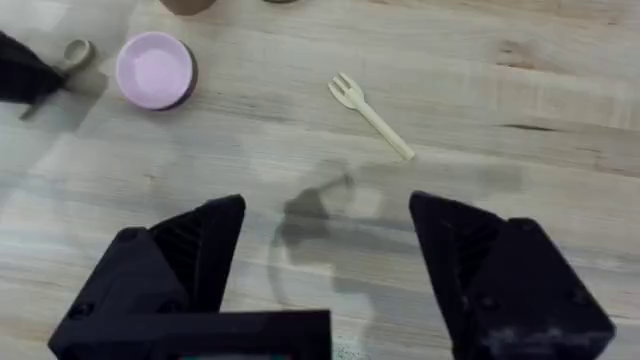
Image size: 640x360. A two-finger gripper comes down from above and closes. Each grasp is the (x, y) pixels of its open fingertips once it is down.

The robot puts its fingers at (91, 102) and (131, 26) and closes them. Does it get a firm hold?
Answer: No

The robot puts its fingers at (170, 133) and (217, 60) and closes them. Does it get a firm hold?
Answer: No

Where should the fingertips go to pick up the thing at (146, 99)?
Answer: [[136, 110], [180, 35]]

